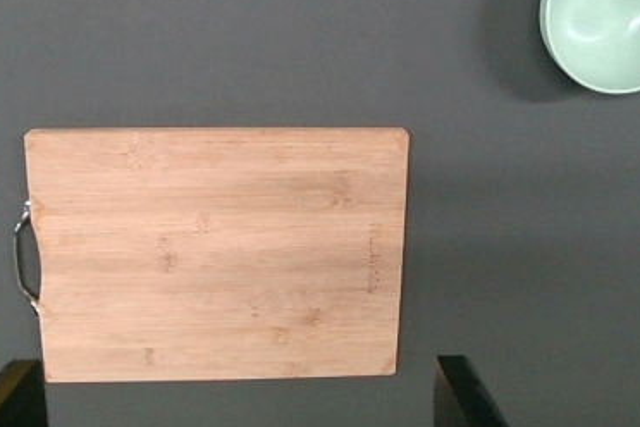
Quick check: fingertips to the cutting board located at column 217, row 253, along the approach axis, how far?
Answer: about 43.4 cm
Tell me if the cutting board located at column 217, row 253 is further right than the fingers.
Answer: nope
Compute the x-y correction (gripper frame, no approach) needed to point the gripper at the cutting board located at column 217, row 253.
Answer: left by 5.0 cm, down by 7.1 cm
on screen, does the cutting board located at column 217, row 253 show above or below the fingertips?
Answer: above
